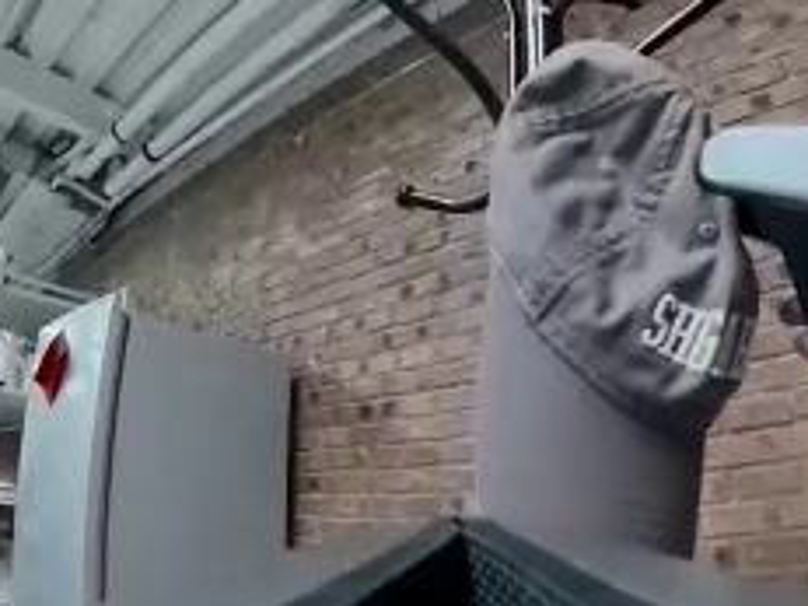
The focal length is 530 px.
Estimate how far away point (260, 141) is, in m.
2.097
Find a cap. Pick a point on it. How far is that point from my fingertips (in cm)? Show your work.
Where the fingertips would meet: at (500, 517), depth ≈ 11.0 cm
Cap: at (620, 303), depth ≈ 20.5 cm
Forward = object depth − fingertip depth = 20.5 − 11.0 = 9.5 cm
Right of the fingertips ≈ 5.4 cm
Down from the fingertips ≈ -4.2 cm
Total distance = √(forward² + right² + down²) = √(9.5² + 5.4² + (-4.2)²) = 11.7 cm
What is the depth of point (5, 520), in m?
2.427
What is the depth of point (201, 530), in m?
1.068
